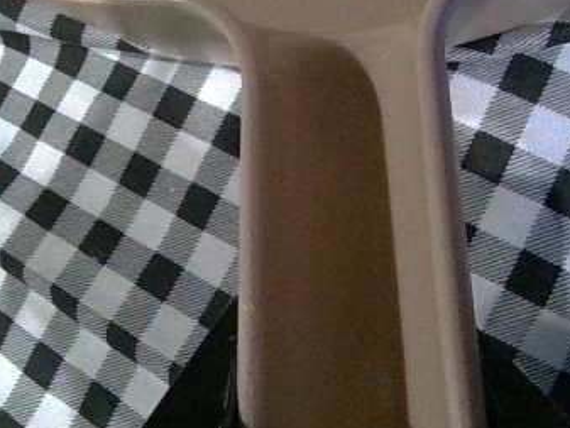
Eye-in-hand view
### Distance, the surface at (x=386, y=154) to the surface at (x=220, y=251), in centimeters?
8.2 cm.

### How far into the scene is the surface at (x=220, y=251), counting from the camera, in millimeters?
173 mm.

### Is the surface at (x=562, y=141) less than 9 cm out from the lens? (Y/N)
N.

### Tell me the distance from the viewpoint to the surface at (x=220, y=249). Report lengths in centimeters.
17.3 cm.

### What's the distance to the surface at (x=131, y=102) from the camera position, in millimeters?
188 mm.

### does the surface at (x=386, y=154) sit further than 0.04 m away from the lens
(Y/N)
Y.

